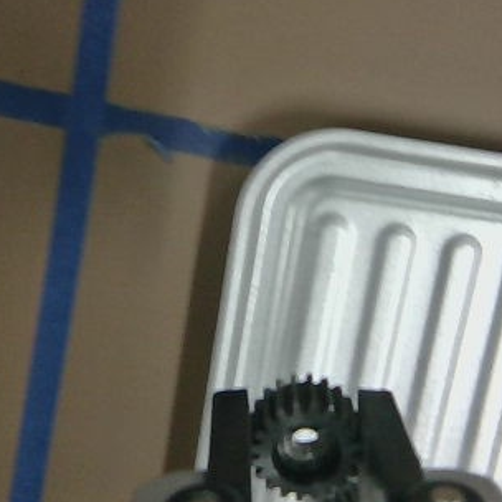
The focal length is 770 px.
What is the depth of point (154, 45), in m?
0.217
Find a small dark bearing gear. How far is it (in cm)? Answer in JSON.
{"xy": [306, 426], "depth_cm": 14.2}
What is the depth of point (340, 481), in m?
0.129
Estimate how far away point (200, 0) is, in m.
0.216
